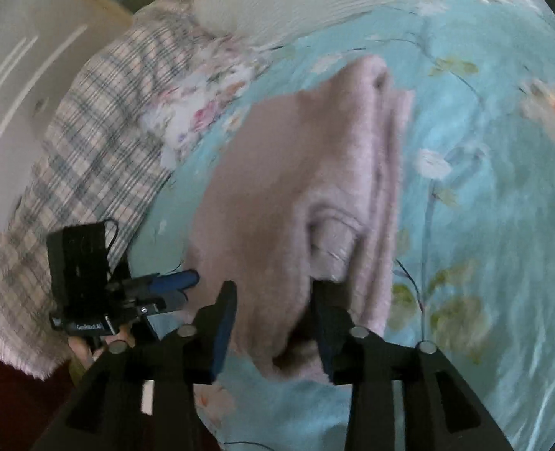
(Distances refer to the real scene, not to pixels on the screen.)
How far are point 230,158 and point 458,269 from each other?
26.3 centimetres

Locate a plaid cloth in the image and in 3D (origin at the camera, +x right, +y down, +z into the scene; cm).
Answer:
(82,158), at (-50.7, -17.5, 43.9)

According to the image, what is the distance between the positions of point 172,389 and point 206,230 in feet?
0.657

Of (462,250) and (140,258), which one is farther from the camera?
(140,258)

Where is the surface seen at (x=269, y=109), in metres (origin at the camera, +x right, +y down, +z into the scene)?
(-0.011, -0.161, 0.300)

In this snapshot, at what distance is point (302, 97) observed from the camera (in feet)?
0.882

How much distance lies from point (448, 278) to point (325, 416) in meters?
0.116

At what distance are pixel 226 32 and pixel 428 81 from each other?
0.677 m

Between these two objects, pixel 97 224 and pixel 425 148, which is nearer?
pixel 425 148

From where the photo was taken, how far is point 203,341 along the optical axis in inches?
2.89

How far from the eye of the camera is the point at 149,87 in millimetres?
561

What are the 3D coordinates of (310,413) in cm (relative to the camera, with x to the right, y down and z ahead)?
(2.2, 12.4, 11.7)

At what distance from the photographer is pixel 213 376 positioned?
62 mm

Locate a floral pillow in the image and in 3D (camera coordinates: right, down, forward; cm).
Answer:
[197, 105], at (-22.1, -33.6, 56.9)

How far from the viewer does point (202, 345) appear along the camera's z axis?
7.2cm

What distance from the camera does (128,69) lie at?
47.1 cm

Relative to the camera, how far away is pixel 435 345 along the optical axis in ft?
0.206

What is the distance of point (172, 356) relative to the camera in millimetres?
62

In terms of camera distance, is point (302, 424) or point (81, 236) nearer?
point (302, 424)
